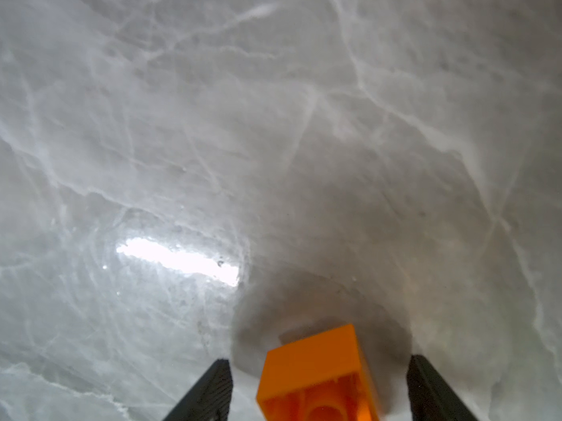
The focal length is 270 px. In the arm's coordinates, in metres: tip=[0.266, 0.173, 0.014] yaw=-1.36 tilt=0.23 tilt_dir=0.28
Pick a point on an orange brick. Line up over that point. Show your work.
Orange brick: at (317, 380)
Spot straight below the gripper: (314, 375)
Error right in the picture ≈ 0.001 m
Error up in the picture ≈ 0.011 m
Picture right, in the arm's axes = (cos(yaw), sin(yaw)) = (cos(-1.36), sin(-1.36)) = (0.209, -0.978)
Picture up, in the arm's axes = (-sin(yaw), cos(yaw)) = (0.978, 0.209)
Move = error right * picture right + error up * picture up = 0.001 * (0.209, -0.978) + 0.011 * (0.978, 0.209) = (0.011, 0.001) m
Goal = tip + move = (0.266, 0.173) + (0.011, 0.001) = (0.277, 0.174) m
Distance to move = sqrt(0.011^2 + 0.001^2) = 0.011 m
Lined up before the move (within 0.02 m)? 0.011 < 0.02, so yes
